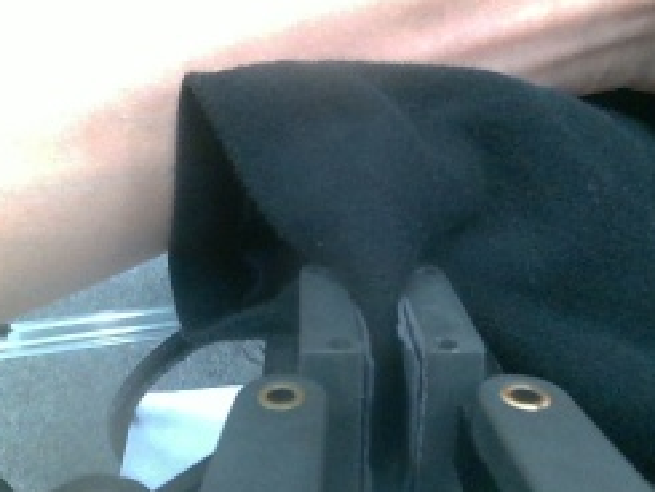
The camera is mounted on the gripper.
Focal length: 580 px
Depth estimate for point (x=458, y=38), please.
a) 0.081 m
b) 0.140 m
b
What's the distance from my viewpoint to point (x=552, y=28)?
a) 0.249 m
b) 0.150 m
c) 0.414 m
b
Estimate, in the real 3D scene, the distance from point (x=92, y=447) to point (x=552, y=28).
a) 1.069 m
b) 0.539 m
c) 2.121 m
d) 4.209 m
a
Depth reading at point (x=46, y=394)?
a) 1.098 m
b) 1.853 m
a
